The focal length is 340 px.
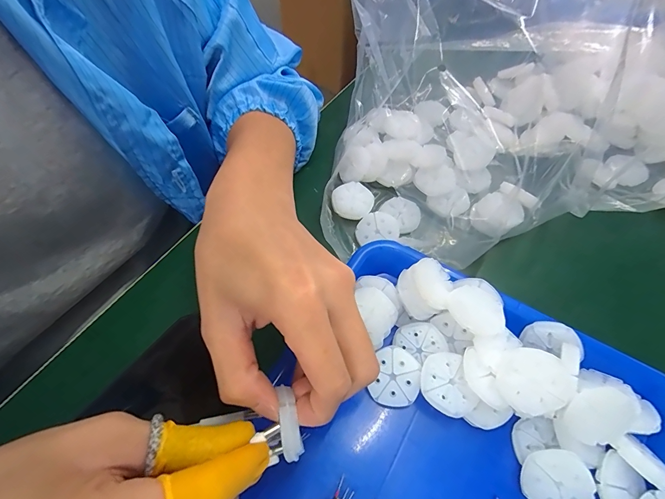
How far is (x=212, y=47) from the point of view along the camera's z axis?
11.10 inches

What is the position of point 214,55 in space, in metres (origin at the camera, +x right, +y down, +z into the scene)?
(-0.099, -0.162, 0.287)

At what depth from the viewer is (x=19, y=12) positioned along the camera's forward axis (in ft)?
0.538

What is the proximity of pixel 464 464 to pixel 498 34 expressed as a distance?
363 mm

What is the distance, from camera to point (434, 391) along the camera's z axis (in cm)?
21.8

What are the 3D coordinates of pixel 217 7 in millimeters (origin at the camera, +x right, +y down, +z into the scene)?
(-98, -206, 291)

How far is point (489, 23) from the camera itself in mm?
311

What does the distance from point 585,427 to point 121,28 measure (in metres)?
0.391

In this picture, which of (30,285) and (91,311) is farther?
(91,311)

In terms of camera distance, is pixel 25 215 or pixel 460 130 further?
pixel 460 130

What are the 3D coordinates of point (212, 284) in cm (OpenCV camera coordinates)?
(-6.3, 1.8, 17.9)

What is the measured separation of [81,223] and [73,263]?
0.141ft

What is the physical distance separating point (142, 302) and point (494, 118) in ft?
1.300

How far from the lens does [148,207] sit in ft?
1.064

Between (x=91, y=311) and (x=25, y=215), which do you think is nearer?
(x=25, y=215)

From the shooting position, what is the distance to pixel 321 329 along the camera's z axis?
0.156 meters

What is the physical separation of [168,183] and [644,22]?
385 mm

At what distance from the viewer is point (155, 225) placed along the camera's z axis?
347 millimetres

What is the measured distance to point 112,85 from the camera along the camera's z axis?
0.677 feet

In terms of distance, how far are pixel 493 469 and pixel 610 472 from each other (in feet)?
0.214

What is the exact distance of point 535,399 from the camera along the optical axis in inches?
7.96

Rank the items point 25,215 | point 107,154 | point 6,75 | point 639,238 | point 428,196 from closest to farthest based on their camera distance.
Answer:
point 6,75
point 25,215
point 107,154
point 428,196
point 639,238

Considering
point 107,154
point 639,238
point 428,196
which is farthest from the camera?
point 639,238
